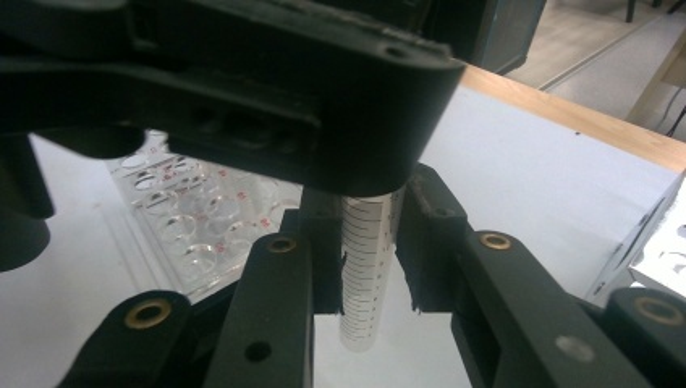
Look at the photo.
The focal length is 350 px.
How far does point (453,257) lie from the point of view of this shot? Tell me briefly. Maybe 0.091 metres.
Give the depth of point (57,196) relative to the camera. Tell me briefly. 0.286 metres.
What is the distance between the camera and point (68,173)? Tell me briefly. Point (68,173) sits about 0.307 metres away.
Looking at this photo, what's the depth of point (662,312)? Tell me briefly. 0.065 metres.
